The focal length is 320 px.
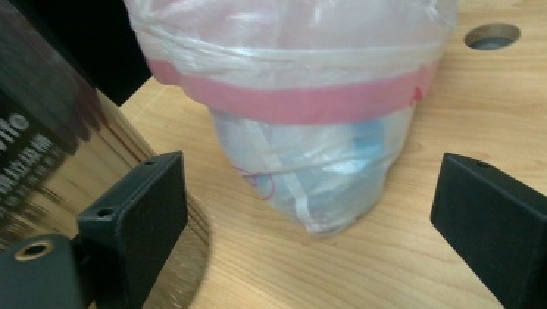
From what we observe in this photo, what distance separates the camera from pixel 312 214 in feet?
0.803

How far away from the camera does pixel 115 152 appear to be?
21.3 centimetres

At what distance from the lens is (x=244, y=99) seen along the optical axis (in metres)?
0.205

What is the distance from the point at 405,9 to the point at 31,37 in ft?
0.741

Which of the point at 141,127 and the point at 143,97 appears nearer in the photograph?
the point at 141,127

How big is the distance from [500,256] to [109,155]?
0.210 metres

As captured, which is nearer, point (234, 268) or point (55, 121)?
point (55, 121)

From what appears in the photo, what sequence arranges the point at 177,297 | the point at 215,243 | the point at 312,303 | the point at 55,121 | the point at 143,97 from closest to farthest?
the point at 55,121 → the point at 312,303 → the point at 177,297 → the point at 215,243 → the point at 143,97

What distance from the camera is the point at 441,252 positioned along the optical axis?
0.218 meters

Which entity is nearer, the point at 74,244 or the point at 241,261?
the point at 74,244

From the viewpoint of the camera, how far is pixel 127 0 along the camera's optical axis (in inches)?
7.94

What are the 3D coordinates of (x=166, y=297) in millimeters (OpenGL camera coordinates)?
(-83, -112, -249)

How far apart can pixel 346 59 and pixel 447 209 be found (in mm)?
124

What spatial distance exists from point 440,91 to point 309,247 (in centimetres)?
20.2

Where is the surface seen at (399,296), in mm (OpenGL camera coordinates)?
(84, -95, -210)

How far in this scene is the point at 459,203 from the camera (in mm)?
86

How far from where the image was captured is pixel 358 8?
0.614 ft

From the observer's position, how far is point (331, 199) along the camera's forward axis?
0.235m

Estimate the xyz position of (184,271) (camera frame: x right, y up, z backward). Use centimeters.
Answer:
(-7.3, -9.6, -26.2)

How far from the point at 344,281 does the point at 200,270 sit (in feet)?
0.413

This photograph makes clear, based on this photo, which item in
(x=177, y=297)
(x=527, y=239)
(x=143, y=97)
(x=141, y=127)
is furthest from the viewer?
(x=143, y=97)

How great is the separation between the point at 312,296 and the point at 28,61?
0.231 metres

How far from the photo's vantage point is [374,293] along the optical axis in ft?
0.715
